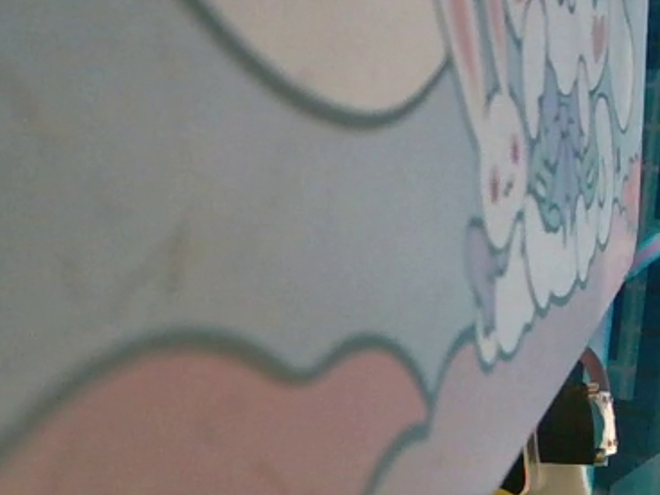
(1) Estimate, in the real 3D scene, the distance from the point at 485,79 to the point at 289,27.
Solution: The distance is about 3 centimeters.
(2) How far off is the point at 556,269 from whoever took this picture?
Solution: Maybe 9 centimeters.
(3) What depth would a depth sensor at the camera report for the point at 485,79?
Solution: Close to 7 centimeters.
